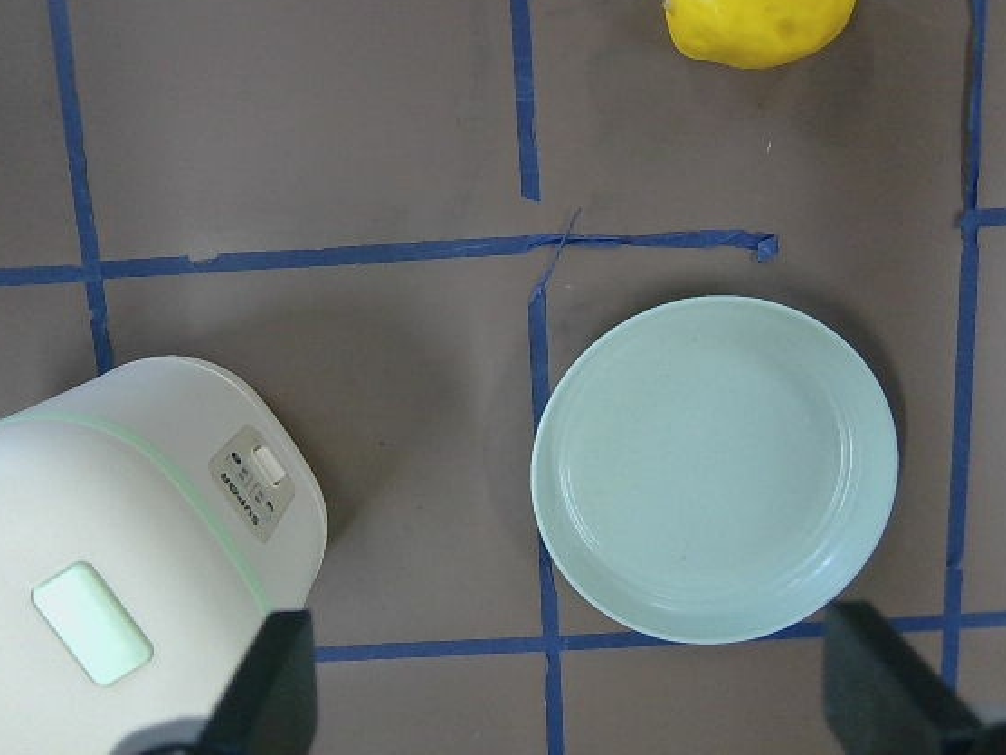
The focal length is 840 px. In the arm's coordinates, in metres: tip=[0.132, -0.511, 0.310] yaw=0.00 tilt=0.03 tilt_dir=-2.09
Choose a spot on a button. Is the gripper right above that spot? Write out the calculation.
Button: pixel (270, 466)
Going straight down, the gripper lands at: (533, 356)
Offset right in the image ≈ -0.129 m
Offset up in the image ≈ -0.039 m
Image right, in the arm's axes = (cos(yaw), sin(yaw)) = (cos(0.00), sin(0.00)) = (1.000, 0.000)
Image up, in the arm's axes = (-sin(yaw), cos(yaw)) = (0.000, 1.000)
Move = offset right × image right + offset up × image up = -0.129 × (1.000, 0.000) + (-0.039) × (0.000, 1.000) = (-0.129, -0.039) m
Goal = tip + move = (0.132, -0.511) + (-0.129, -0.039) = (0.003, -0.550) m
Distance to move = √((-0.129)² + (-0.039)²) = 0.135 m
Lined up (within 0.02 m)? 0.135 ≥ 0.02, so no
